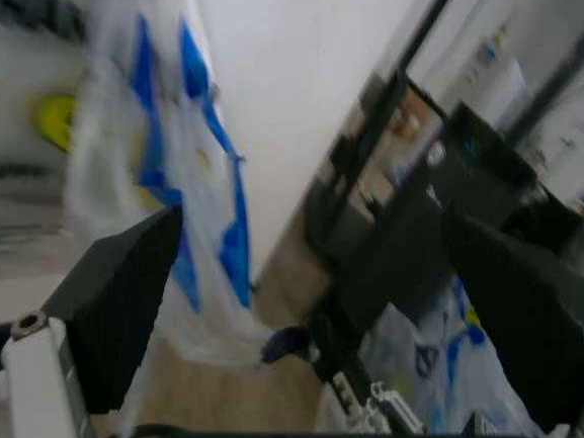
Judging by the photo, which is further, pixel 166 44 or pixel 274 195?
pixel 274 195

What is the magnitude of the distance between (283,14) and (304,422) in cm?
68.1

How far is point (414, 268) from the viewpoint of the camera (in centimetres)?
79.2

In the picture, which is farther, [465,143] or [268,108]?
[465,143]

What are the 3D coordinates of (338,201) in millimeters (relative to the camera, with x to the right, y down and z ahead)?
(193, -54, 1374)

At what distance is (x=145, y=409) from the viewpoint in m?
0.607

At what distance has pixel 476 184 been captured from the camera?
2.358 ft

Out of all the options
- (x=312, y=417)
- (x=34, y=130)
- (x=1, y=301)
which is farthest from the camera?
(x=312, y=417)

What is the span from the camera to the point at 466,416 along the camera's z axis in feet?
2.156

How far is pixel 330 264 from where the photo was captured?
4.204 ft

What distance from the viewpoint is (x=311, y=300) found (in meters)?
1.113

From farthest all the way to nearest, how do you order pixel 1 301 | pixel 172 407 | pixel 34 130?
1. pixel 172 407
2. pixel 1 301
3. pixel 34 130

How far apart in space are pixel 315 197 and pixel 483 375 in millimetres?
861

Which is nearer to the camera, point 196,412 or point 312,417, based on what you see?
point 196,412

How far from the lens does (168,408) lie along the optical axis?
635mm

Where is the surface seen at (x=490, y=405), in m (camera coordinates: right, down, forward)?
(0.379, 0.267, 0.638)

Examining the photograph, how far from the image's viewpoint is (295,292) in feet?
3.589

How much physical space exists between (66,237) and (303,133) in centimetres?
43.0

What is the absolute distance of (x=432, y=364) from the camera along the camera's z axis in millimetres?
744

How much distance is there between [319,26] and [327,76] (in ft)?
0.294

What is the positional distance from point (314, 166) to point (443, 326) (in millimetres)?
399

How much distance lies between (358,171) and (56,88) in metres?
1.083

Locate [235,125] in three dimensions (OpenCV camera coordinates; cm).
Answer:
(-9.5, -11.7, 54.9)
